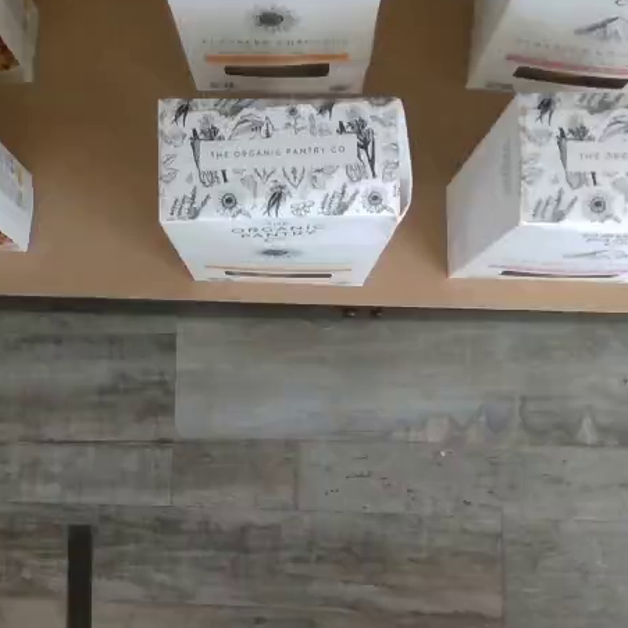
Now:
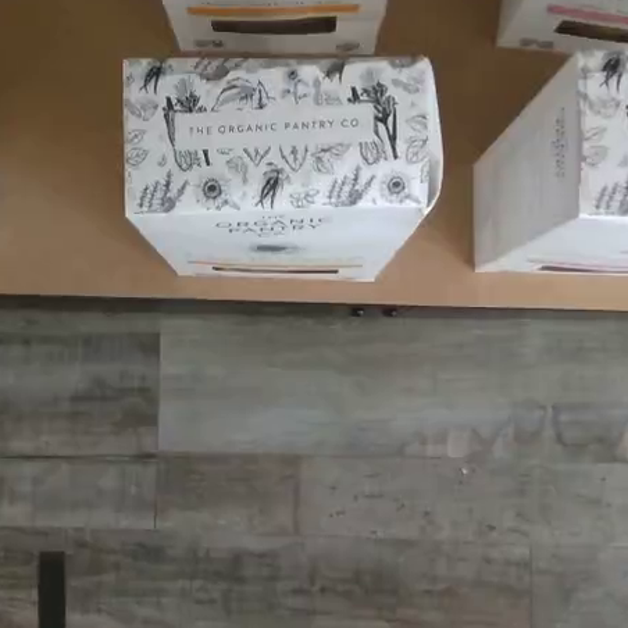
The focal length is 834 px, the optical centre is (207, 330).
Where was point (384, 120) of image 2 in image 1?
[364, 147]
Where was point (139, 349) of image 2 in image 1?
[158, 347]
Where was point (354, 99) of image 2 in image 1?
[341, 130]
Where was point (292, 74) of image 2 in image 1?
[292, 111]
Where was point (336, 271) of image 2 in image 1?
[330, 275]
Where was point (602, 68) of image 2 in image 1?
[537, 107]
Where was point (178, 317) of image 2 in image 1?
[192, 319]
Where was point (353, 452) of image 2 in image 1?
[345, 437]
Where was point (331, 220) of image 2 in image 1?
[324, 226]
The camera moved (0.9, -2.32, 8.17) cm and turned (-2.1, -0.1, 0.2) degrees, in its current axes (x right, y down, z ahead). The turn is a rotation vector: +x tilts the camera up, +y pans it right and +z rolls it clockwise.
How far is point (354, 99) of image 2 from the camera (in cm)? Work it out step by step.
Same point in image 1: (341, 130)
Lens distortion: small
With the camera's turn undone = (341, 130) rotated by (2.1, 0.1, -0.2) degrees = (343, 97)
Disparity in x = 343 - 354 = -11 px
Pixels from centre = 343 - 207 = 136 px
Depth = (focal length * move right - pixels from centre * move ahead) / disparity = (834 * 0.9 - 136 * 8.17) / (-11) = (750.6 - 1111.12) / (-11) = -360.52 / (-11) = 32.8 cm
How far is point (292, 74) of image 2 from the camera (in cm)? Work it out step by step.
Same point in image 1: (292, 111)
Lens distortion: small
With the camera's turn undone = (292, 111) rotated by (2.1, 0.1, -0.2) degrees = (294, 78)
Disparity in y = 78 - 74 = 4 px, too small to triangulate
Estimated depth ~ 32.2 cm
